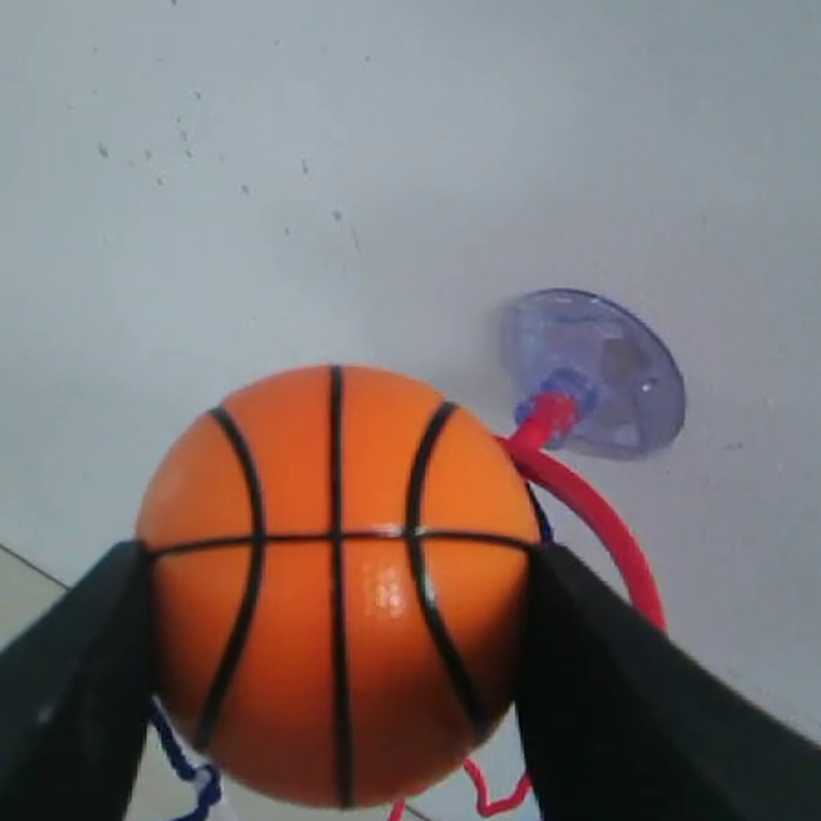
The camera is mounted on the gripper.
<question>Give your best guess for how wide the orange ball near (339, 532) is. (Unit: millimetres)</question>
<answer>Close to 45 millimetres.</answer>
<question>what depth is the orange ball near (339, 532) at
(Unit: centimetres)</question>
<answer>Maybe 10.2 centimetres.</answer>
